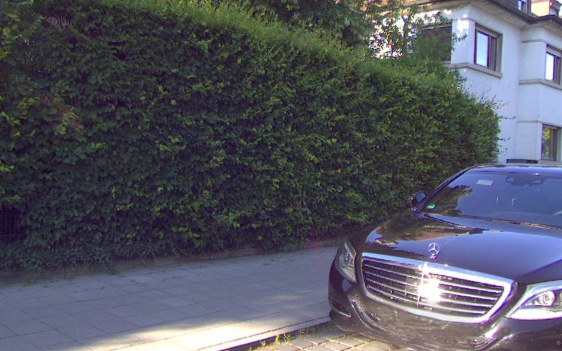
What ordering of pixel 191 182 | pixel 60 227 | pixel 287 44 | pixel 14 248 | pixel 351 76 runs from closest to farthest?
pixel 14 248, pixel 60 227, pixel 191 182, pixel 287 44, pixel 351 76

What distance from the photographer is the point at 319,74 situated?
864cm

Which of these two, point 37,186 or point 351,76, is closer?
point 37,186

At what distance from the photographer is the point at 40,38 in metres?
5.55

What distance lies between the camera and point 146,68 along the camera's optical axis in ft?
20.9

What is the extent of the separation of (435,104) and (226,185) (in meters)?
5.56

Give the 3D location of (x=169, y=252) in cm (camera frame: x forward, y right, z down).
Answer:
(714, -137, 90)

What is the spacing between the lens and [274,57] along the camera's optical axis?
7.84 m

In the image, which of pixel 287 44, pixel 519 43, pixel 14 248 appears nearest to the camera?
pixel 14 248

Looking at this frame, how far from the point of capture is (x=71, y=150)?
580cm

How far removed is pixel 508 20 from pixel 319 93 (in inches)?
683

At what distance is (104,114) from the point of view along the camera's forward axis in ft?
20.0

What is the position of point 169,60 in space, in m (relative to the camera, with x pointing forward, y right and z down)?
(6.61, -1.27, -1.25)

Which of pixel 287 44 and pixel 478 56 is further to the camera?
pixel 478 56

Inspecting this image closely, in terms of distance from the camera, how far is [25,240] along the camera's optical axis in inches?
221

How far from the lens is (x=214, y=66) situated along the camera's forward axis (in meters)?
7.06

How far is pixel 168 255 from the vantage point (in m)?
7.20

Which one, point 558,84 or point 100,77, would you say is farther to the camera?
point 558,84

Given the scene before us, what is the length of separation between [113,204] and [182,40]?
6.51ft

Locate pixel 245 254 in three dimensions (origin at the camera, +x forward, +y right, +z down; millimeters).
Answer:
(8200, -503, 1039)

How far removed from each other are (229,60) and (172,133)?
1303 mm

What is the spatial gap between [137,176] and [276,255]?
8.63 ft

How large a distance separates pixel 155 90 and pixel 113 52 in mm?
614
